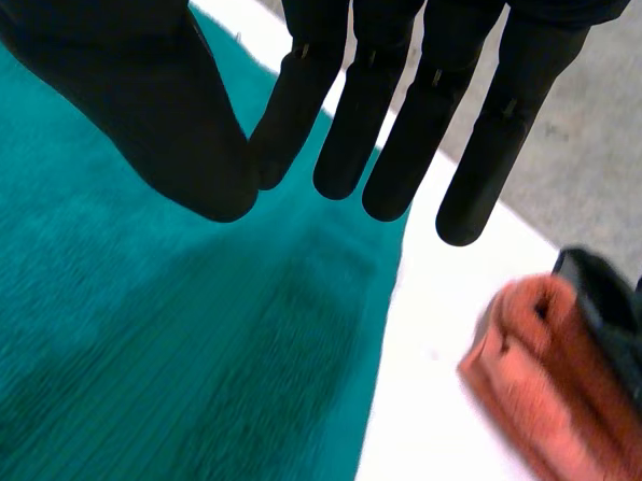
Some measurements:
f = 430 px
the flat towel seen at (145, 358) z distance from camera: 155 mm
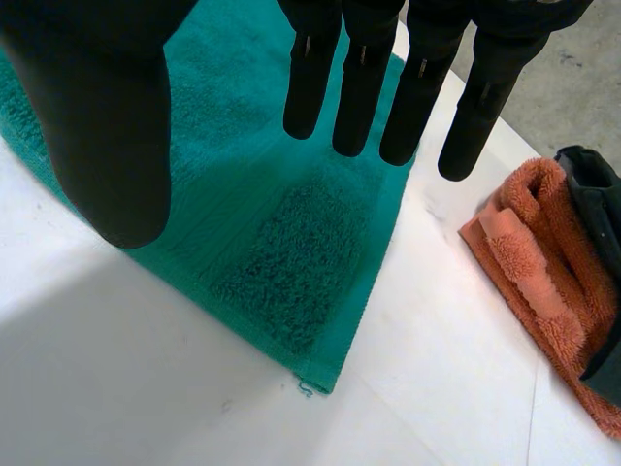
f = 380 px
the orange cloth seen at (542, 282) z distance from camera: 239 mm
